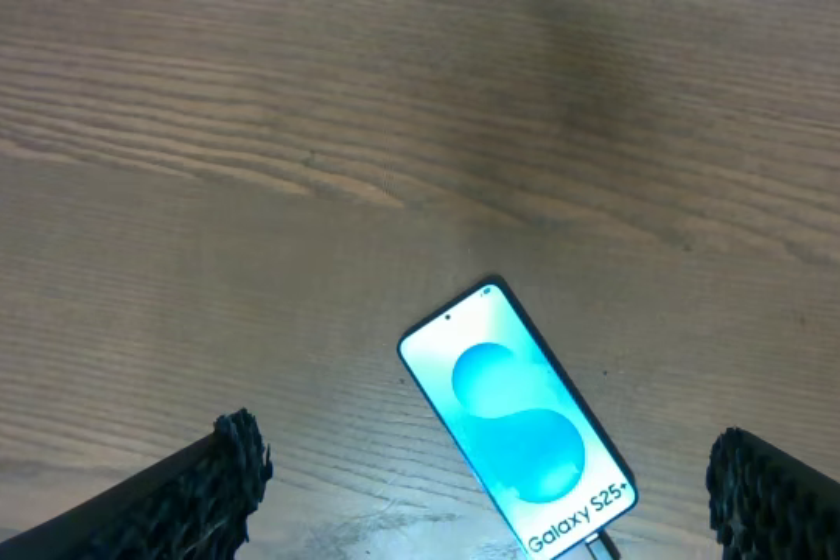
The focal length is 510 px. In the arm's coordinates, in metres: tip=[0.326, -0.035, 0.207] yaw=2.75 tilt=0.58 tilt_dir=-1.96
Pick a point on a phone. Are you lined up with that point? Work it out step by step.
Phone: pixel (542, 458)
Spot straight below the gripper: (484, 382)
Gap right in the picture ≈ 0.034 m
Gap up in the picture ≈ -0.044 m
Picture right, in the arm's axes = (cos(yaw), sin(yaw)) = (cos(2.75), sin(2.75)) = (-0.924, 0.382)
Picture up, in the arm's axes = (-sin(yaw), cos(yaw)) = (-0.382, -0.924)
Move = gap right × picture right + gap up × picture up = 0.034 × (-0.924, 0.382) + (-0.044) × (-0.382, -0.924) = (-0.015, 0.054) m
Target = tip + move = (0.326, -0.035) + (-0.015, 0.054) = (0.311, 0.019) m
Length of the move = √((-0.015)² + 0.054²) = 0.056 m
Lined up (within 0.02 m)? 0.056 ≥ 0.02, so no
